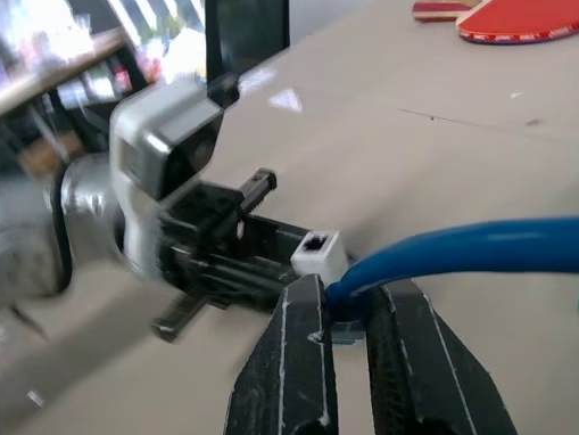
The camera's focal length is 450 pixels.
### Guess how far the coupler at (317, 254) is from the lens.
203 millimeters

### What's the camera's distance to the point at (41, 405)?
286 millimeters

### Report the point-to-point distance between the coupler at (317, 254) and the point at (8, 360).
281 millimeters

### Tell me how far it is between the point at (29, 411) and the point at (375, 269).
307 millimeters

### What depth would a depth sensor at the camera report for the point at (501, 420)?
58 millimeters

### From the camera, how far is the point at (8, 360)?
340 millimeters

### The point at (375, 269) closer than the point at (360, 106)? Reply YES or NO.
YES

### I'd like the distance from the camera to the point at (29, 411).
287 millimeters

